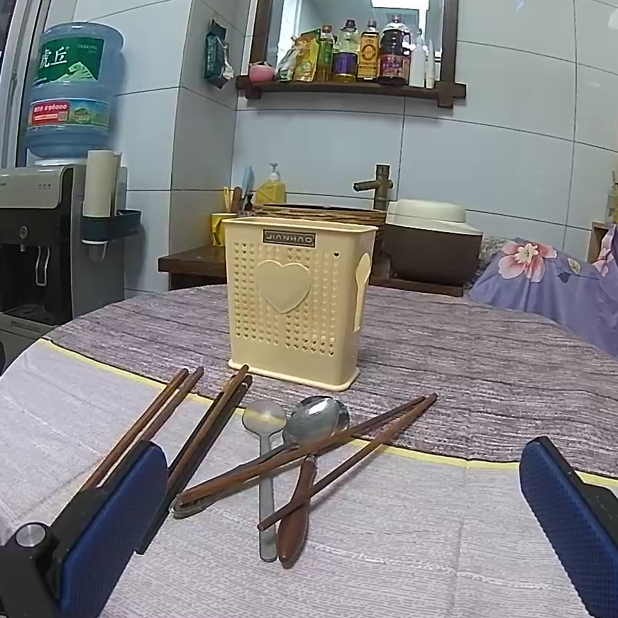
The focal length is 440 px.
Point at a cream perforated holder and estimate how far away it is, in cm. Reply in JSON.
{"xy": [296, 277], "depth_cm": 39.8}
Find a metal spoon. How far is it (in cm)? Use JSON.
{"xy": [265, 418], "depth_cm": 34.1}
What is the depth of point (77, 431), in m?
0.29
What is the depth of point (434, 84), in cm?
123.9
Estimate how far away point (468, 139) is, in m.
1.32
